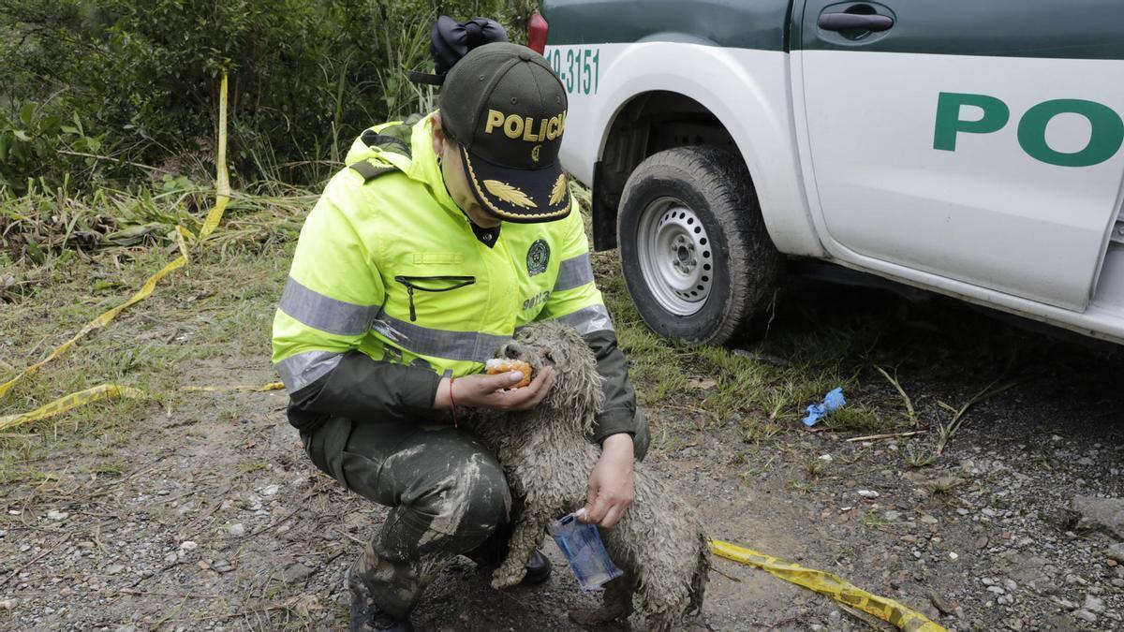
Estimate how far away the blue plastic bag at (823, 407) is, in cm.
374.8
